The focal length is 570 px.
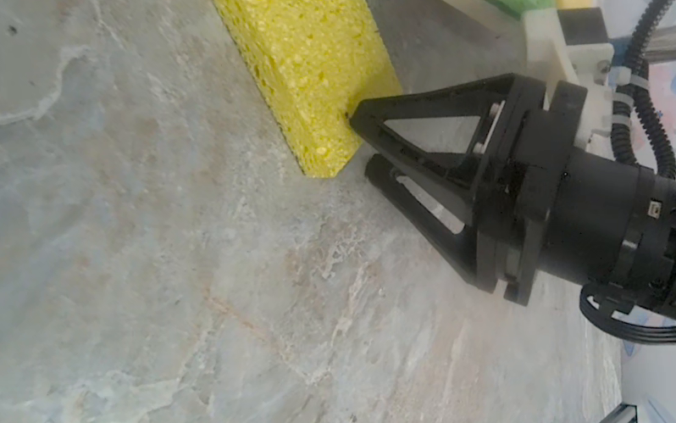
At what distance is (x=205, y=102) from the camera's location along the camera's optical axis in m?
0.24

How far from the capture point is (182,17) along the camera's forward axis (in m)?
0.23

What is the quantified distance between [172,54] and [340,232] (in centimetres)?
11.1

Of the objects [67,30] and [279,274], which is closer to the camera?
[67,30]

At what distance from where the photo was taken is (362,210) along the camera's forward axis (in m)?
0.31

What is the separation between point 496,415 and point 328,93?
277 millimetres

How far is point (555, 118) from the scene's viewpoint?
0.722ft

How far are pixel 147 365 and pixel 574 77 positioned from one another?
21.2 centimetres

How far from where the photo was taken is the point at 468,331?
393 millimetres

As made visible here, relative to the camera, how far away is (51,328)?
0.20 metres

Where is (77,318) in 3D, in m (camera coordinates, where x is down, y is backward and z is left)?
(0.029, -0.204, 0.075)

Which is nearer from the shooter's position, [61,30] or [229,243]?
[61,30]

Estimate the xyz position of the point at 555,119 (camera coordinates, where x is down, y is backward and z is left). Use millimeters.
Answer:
(-36, -220, -90)

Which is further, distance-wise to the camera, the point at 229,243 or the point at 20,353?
the point at 229,243

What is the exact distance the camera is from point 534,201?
0.679 ft

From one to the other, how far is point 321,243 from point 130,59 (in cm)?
11.2

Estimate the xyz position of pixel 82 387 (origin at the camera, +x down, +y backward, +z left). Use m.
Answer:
(0.049, -0.205, 0.073)

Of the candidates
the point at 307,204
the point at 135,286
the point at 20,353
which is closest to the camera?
the point at 20,353

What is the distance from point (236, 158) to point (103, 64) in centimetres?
5.8

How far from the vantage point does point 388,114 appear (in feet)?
0.88

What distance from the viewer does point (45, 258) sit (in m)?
0.20

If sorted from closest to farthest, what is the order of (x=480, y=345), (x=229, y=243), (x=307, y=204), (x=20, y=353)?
(x=20, y=353) < (x=229, y=243) < (x=307, y=204) < (x=480, y=345)

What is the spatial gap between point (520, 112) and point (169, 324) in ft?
0.50
